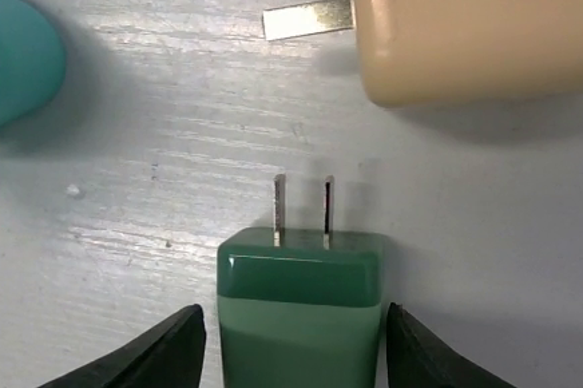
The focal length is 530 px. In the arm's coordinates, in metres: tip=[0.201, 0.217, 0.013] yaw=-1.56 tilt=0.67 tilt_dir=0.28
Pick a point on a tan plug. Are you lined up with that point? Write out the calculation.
Tan plug: at (463, 19)
Where the gripper would land, going straight down: (292, 322)
Offset right in the picture ≈ 0.040 m
Offset up in the picture ≈ 0.069 m
Picture right, in the arm's axes = (cos(yaw), sin(yaw)) = (cos(-1.56), sin(-1.56)) = (0.011, -1.000)
Picture up, in the arm's axes = (-sin(yaw), cos(yaw)) = (1.000, 0.011)
Move = offset right · picture right + offset up · picture up = 0.040 · (0.011, -1.000) + 0.069 · (1.000, 0.011) = (0.069, -0.039) m
Target = tip + move = (0.201, 0.217) + (0.069, -0.039) = (0.270, 0.178) m
Length of the move = √(0.069² + (-0.039)²) = 0.079 m
Lined up (within 0.02 m)? 0.079 ≥ 0.02, so no
